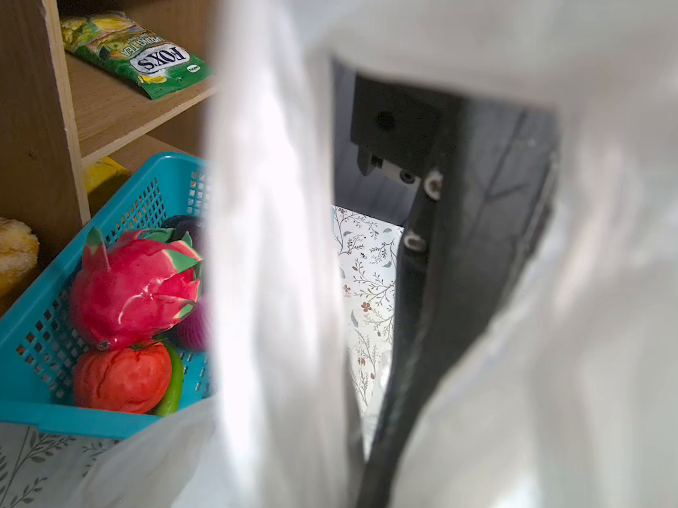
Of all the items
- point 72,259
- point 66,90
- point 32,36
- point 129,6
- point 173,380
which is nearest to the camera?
point 32,36

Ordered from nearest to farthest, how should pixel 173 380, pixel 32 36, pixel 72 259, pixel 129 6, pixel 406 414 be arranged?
pixel 406 414
pixel 32 36
pixel 72 259
pixel 173 380
pixel 129 6

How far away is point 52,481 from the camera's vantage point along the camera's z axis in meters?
0.300

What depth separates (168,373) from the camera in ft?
1.106

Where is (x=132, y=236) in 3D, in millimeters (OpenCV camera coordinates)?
(-203, -17, 339)

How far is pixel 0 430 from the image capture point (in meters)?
0.313

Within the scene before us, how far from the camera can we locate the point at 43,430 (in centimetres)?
23.7

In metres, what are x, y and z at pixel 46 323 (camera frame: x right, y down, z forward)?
(-0.249, 0.055, 0.301)

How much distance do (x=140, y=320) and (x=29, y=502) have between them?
0.504 ft

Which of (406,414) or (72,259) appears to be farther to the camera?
(72,259)

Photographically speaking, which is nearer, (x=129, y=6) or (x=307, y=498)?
(x=307, y=498)

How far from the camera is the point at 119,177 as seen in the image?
19.75 inches

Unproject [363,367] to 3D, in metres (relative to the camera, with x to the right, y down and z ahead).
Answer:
(0.039, 0.153, 0.466)

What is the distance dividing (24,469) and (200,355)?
153 mm

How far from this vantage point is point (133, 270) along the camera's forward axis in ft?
1.002

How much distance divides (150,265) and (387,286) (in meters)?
0.392

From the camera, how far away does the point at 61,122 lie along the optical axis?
0.937 ft

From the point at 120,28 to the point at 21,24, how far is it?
0.267 metres

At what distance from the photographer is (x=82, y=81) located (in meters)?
0.403

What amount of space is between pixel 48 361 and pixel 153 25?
46.2 cm

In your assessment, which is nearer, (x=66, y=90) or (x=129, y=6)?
(x=66, y=90)

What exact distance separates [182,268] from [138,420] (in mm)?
131

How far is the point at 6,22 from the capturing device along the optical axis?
243 mm
